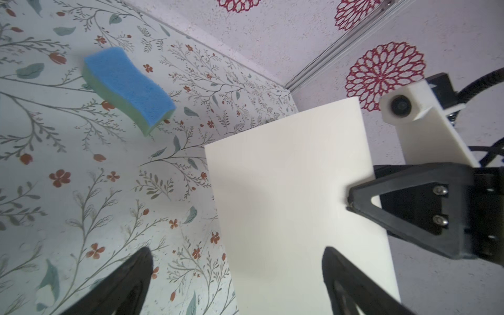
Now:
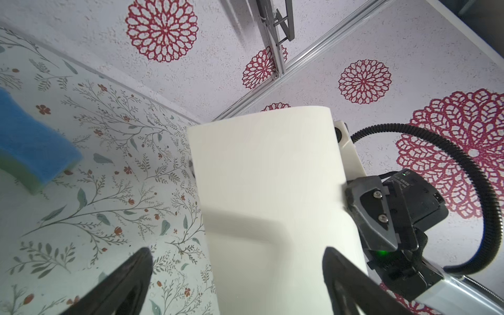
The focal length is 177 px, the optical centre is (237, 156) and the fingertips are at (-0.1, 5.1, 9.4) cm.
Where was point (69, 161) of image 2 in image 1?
[166, 110]
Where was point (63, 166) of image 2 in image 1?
[162, 114]
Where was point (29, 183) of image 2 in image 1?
[142, 126]
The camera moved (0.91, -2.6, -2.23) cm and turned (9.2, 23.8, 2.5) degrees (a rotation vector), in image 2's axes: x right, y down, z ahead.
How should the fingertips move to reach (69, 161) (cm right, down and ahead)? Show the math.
In image 1: (166, 110)
Lens distortion: small, but non-square pixels can throw off triangulation
Depth by eye ≈ 23.5 cm
Right of the camera = (x - centre x) * depth / focal length = (69 - 237) * 23.5 / 177 = -22.3 cm
Down from the camera = (y - centre y) * depth / focal length = (161 - 156) * 23.5 / 177 = 0.7 cm
Offset = (right, down, depth) - fingertips = (-22.3, 0.7, 23.5) - (-0.1, 5.1, 9.4) = (-22.2, -4.4, 14.1) cm
Would the fingertips close on that exact spot? no
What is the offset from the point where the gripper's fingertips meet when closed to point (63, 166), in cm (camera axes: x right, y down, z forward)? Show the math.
In image 1: (162, 114)
Lens distortion: small, but non-square pixels can throw off triangulation
Depth by eye ≈ 22.6 cm
Right of the camera = (x - centre x) * depth / focal length = (63 - 237) * 22.6 / 177 = -22.2 cm
Down from the camera = (y - centre y) * depth / focal length = (166 - 156) * 22.6 / 177 = 1.3 cm
Offset = (right, down, depth) - fingertips = (-22.2, 1.3, 22.6) - (-0.1, 5.1, 9.4) = (-22.1, -3.8, 13.2) cm
Would the fingertips close on that exact spot? no
